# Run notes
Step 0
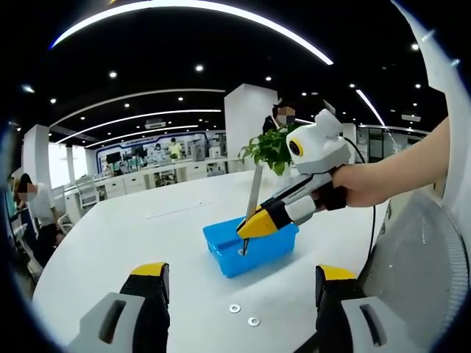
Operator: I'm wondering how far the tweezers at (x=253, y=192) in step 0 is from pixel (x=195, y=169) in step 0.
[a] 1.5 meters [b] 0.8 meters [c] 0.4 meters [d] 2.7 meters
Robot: d
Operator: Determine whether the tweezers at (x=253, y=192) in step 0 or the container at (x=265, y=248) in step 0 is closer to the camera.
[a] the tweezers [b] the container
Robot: a
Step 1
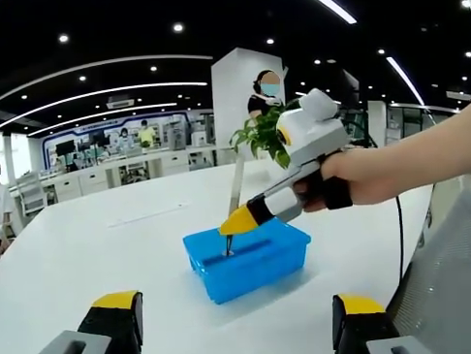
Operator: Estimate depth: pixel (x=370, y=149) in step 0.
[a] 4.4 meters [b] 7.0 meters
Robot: a
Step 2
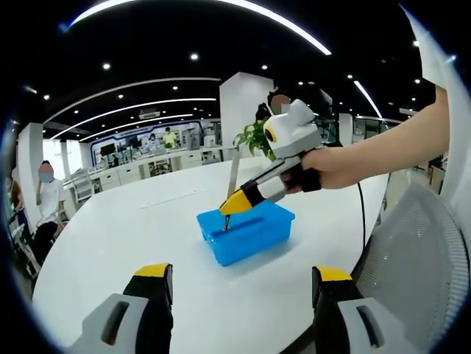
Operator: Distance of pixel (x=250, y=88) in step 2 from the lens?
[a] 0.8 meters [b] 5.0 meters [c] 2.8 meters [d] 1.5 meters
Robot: c
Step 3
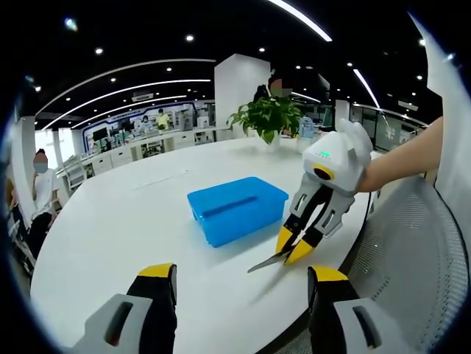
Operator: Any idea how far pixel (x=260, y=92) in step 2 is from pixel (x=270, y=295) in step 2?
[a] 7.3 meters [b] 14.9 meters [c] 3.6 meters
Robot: c
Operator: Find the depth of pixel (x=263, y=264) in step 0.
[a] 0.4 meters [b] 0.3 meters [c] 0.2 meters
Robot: b
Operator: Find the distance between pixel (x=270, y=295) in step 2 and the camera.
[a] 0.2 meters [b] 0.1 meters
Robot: a
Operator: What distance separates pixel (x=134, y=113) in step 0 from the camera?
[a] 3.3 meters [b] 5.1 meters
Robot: a
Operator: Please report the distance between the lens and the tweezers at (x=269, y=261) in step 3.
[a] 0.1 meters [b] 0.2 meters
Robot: b
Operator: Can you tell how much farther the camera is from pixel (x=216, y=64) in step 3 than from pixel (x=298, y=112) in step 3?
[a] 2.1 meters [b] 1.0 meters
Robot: a
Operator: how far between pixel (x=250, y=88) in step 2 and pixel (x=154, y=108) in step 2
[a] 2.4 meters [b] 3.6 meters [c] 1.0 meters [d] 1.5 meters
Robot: b
